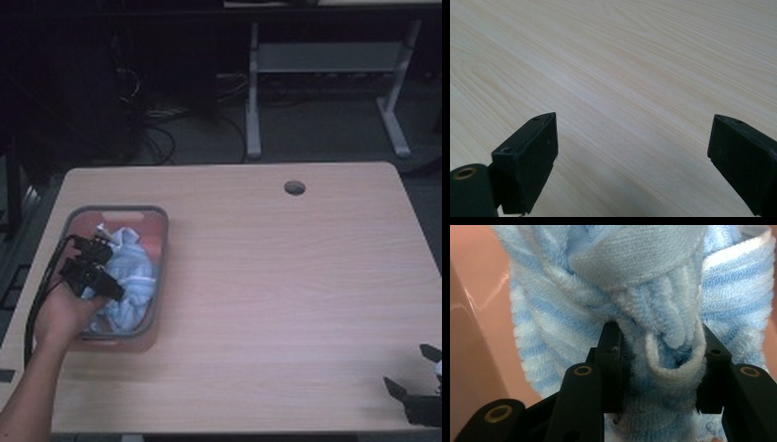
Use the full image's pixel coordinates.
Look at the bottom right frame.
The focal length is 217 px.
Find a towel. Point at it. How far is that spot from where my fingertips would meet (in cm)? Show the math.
Where the fingertips would meet: pixel (652, 337), depth ≈ 11.4 cm
Towel: pixel (667, 348), depth ≈ 8.1 cm
Ahead = object depth - fingertip depth = 8.1 - 11.4 = -3.3 cm
Right of the fingertips ≈ 0.3 cm
Down from the fingertips ≈ 0.2 cm
Distance = sqrt(ahead^2 + right^2 + down^2) = sqrt((-3.3)^2 + 0.3^2 + 0.2^2) = 3.3 cm
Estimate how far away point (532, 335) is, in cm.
11.8
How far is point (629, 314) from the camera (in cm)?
8.0
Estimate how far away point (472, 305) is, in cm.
14.1
